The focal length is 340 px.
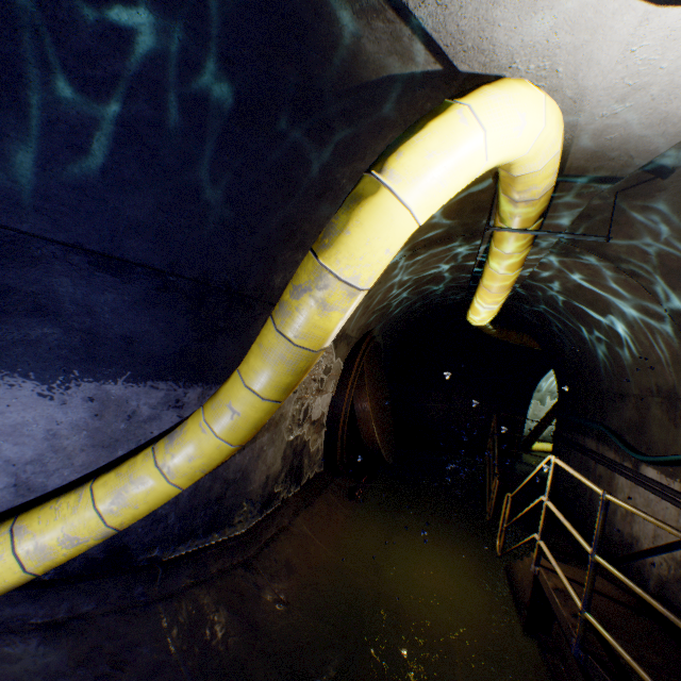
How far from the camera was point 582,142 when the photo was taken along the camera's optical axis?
245 centimetres

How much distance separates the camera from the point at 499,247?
12.1 ft

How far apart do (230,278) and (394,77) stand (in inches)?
76.8

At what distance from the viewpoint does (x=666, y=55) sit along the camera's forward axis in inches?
69.2

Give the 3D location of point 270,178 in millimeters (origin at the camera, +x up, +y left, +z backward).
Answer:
(1295, 556, -2717)

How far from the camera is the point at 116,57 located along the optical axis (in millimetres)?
2008

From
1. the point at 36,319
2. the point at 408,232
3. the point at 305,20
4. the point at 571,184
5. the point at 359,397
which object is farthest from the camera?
the point at 359,397

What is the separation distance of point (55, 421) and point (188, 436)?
1111 mm

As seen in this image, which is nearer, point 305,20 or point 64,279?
point 305,20

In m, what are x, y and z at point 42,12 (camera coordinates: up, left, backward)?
(1.77, 1.61, -1.83)

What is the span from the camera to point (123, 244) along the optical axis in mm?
2562

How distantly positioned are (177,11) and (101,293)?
1.86 m

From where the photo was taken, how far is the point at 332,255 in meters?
1.83

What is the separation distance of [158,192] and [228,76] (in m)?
0.92

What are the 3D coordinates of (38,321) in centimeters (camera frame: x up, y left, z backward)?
(13, 218, -246)

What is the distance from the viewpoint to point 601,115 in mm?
2195

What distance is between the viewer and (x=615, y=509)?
5168 mm

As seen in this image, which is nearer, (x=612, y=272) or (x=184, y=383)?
(x=184, y=383)

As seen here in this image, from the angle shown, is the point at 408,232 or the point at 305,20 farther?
the point at 305,20

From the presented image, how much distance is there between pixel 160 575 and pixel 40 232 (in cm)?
290

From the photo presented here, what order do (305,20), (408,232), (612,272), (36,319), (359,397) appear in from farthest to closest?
(359,397) > (612,272) > (36,319) > (305,20) > (408,232)

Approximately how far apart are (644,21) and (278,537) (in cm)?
527

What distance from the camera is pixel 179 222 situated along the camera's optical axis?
2660 mm
